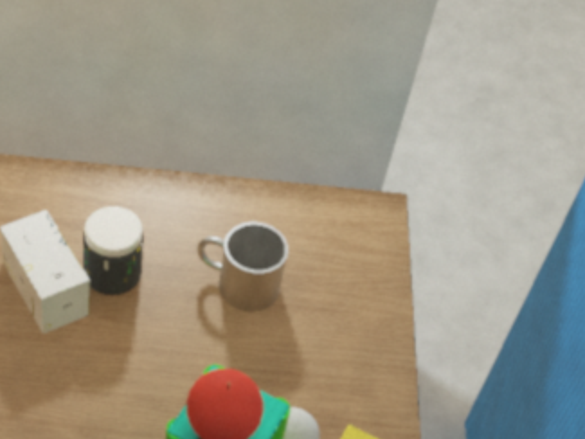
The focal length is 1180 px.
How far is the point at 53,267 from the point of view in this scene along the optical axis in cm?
146.7

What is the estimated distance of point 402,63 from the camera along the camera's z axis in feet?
5.91

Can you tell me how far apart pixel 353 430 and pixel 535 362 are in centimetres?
50.9

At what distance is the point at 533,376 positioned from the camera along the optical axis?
185.3cm

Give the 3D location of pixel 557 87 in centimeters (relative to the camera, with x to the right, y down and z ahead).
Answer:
(61.7, -31.0, 286.4)

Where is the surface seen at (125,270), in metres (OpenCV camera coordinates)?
(-0.214, 0.066, 1.505)

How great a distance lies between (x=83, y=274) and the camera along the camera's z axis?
1.47 meters

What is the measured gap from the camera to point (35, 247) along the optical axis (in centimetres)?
148.3

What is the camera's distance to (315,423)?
4.613 feet

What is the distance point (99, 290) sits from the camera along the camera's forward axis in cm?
153.4

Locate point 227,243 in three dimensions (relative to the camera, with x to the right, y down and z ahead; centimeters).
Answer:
(-8.4, 3.2, 153.3)

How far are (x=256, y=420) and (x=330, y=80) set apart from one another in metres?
0.78

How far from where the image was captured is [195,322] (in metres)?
1.54

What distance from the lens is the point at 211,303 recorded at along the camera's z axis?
1.56m
